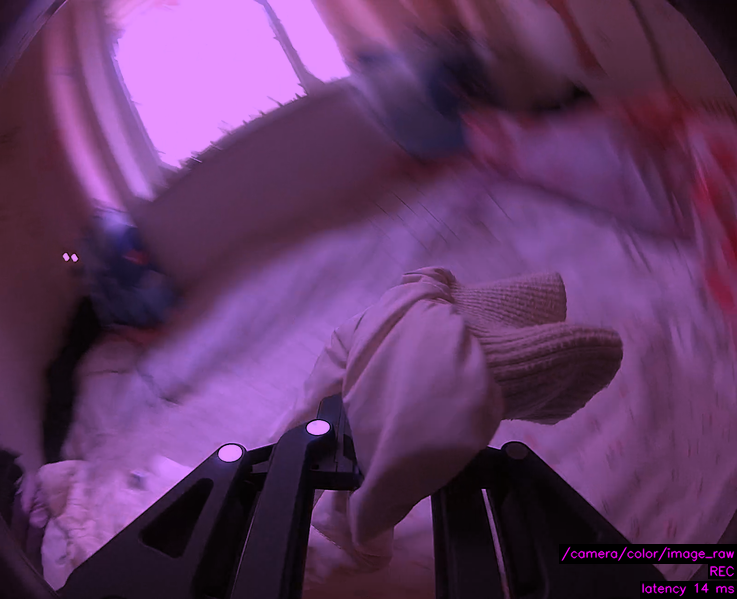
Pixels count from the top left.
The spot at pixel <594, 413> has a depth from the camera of 164 mm.
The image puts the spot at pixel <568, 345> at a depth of 60 mm.
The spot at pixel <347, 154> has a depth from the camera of 793 mm.
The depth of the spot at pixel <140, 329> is 737 mm.
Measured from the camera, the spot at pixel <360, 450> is 70 mm away.
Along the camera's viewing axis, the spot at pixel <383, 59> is 584 mm out.
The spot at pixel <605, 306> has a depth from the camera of 221 mm.
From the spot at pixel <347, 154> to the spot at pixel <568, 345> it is 876 mm.
